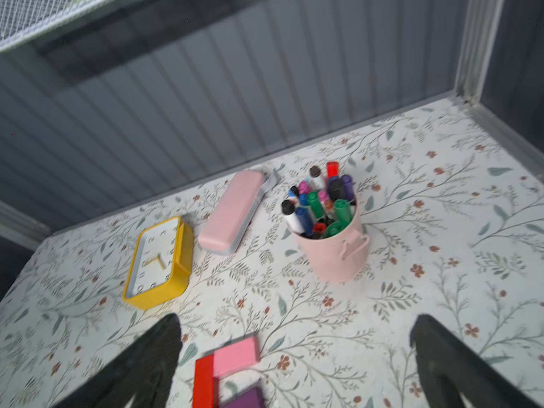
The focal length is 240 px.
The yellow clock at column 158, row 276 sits 42.8 cm from the gripper's fingertips.
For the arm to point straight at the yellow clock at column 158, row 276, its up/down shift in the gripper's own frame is 22.9 cm down.
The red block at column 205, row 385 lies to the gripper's left.
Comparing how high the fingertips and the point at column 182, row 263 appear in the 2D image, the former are lower.
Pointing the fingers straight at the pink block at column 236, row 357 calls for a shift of 8.7 cm to the left and 23.7 cm down.
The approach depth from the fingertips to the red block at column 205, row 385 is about 10.7 cm.
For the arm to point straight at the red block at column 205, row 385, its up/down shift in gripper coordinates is 25.7 cm down.
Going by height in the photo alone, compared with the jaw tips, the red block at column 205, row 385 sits lower.
